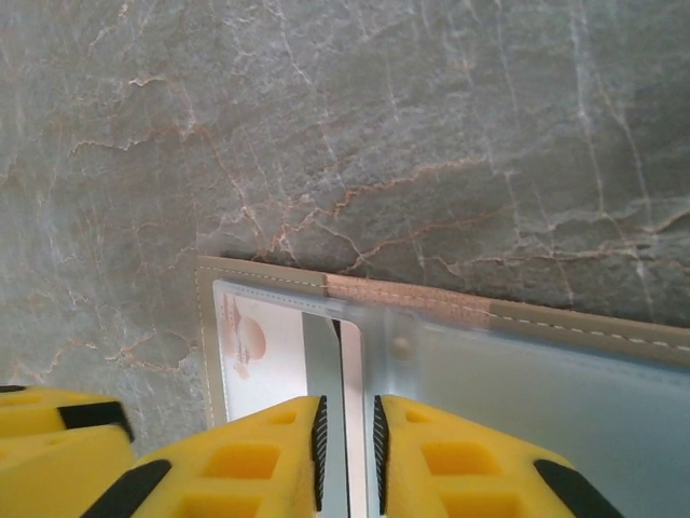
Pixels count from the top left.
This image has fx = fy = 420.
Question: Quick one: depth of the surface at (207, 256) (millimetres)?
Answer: 148 millimetres

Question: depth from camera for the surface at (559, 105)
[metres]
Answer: 0.075 metres

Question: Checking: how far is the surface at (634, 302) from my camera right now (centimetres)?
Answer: 7.4 centimetres

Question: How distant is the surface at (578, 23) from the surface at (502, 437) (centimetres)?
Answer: 7.1 centimetres

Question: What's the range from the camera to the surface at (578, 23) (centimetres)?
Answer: 7.1 centimetres

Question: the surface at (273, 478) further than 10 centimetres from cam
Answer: nope

